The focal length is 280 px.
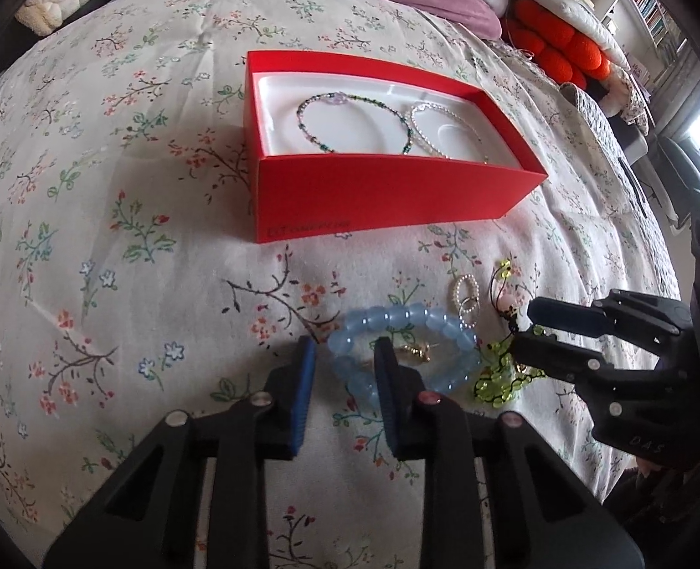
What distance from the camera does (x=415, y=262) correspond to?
0.149 m

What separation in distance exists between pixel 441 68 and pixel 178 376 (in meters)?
0.395

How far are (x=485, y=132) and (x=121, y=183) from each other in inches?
9.59

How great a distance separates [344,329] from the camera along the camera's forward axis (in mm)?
126

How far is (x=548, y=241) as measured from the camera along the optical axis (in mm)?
196

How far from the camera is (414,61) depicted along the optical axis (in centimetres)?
24.2

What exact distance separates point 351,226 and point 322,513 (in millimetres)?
136

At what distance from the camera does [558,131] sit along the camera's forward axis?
0.321 m

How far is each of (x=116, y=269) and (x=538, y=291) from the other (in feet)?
0.851

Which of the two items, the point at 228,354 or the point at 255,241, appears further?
the point at 255,241

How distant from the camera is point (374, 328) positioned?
13.1 centimetres

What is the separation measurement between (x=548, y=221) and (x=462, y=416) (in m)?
0.232

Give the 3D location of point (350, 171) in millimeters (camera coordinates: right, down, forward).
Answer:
(0, -42, 99)

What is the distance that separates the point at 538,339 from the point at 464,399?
0.162 ft

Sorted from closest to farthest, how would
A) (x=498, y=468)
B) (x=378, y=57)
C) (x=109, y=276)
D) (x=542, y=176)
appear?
(x=498, y=468)
(x=109, y=276)
(x=542, y=176)
(x=378, y=57)

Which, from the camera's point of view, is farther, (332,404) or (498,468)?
(332,404)

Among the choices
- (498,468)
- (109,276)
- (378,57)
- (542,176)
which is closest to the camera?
(498,468)

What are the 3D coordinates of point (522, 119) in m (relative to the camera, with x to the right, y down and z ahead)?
(0.240, -0.223, 0.281)

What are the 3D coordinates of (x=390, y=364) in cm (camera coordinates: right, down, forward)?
(1.5, 2.9, 9.8)

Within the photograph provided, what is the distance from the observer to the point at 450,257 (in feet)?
0.511

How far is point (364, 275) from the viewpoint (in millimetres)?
139

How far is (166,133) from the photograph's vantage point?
0.425ft

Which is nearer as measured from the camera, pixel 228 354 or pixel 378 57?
pixel 228 354
